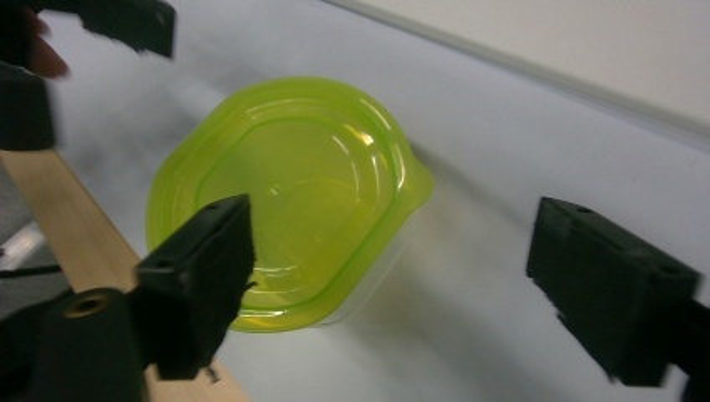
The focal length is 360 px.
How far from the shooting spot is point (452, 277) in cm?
16.7

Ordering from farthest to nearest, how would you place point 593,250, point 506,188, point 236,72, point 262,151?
point 236,72, point 506,188, point 262,151, point 593,250

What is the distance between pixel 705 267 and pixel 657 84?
85mm

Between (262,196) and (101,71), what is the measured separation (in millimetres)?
260

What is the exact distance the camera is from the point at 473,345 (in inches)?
6.00

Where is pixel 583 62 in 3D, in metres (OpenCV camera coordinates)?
(0.118, -0.071, 0.185)

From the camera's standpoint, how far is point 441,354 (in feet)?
0.51

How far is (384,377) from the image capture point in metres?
0.15

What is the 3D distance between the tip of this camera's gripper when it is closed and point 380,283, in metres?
0.07

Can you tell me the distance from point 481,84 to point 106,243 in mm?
251

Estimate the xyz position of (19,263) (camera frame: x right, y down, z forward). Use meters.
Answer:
(-0.999, 0.185, 1.079)

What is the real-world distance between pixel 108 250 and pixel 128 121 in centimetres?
10.0

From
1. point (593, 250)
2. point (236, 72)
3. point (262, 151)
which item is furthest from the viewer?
point (236, 72)

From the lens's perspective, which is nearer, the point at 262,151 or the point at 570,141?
the point at 262,151

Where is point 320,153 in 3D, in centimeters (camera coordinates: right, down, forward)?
(-1.3, -2.0, 14.7)

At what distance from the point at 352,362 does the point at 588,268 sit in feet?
0.38

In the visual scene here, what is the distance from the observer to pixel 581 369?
14.0cm

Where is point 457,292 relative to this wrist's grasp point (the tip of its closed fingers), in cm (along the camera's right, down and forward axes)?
(3.8, 3.2, 5.1)

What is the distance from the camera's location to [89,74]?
30.7 cm

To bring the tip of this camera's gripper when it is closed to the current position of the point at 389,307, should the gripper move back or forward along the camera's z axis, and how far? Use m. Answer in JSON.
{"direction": "forward", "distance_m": 0.055}

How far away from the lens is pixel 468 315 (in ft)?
0.52

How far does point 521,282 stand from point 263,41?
0.784 ft

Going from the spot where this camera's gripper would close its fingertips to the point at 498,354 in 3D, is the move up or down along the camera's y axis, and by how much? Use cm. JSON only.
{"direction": "down", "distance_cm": 5.5}

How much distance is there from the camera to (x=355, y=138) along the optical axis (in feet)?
0.46

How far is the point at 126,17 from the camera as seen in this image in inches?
6.36

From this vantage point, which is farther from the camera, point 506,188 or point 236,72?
point 236,72

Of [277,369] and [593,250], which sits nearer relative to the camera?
[593,250]
